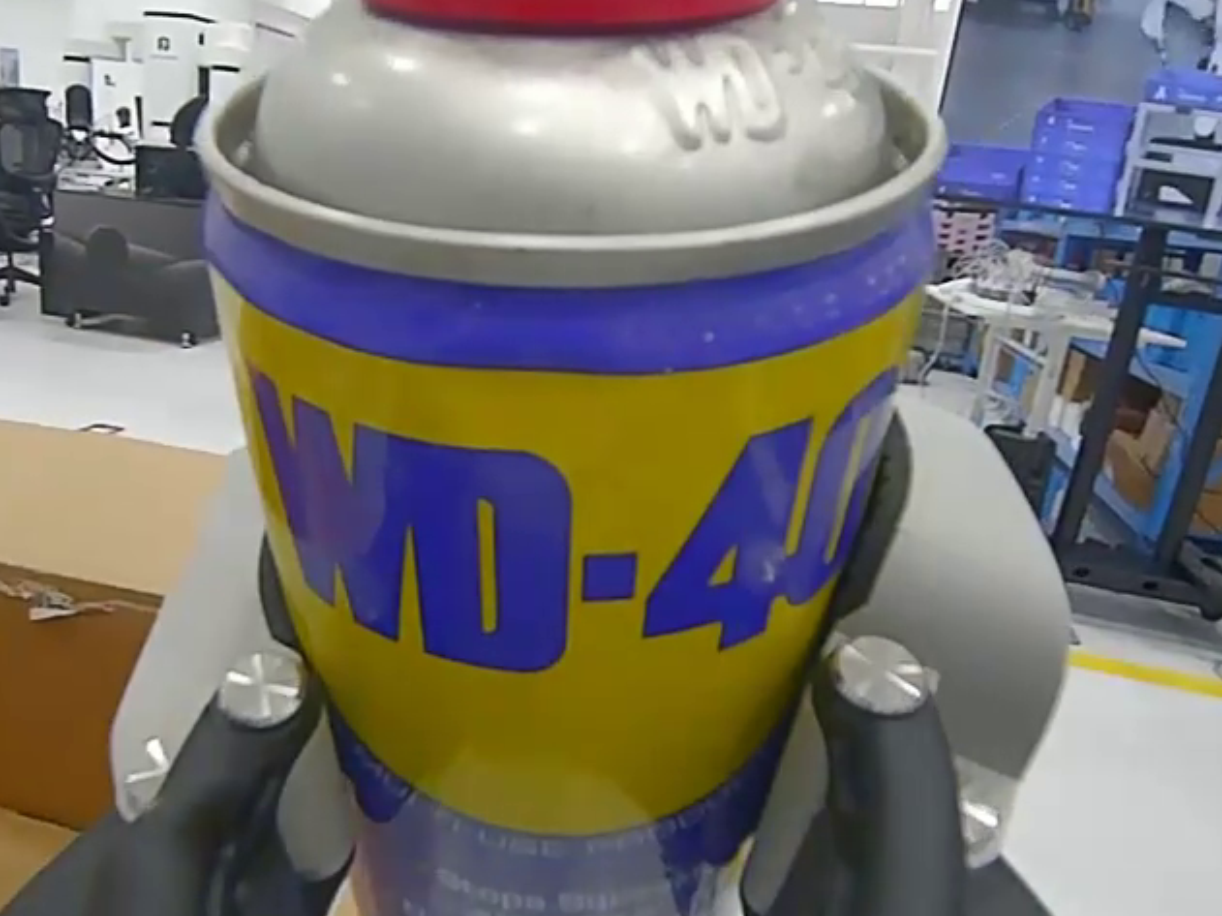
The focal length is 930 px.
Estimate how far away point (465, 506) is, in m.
0.072
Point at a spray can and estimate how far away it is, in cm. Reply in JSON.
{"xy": [570, 229], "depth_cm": 6.3}
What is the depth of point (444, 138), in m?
0.064
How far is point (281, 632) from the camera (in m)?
0.095
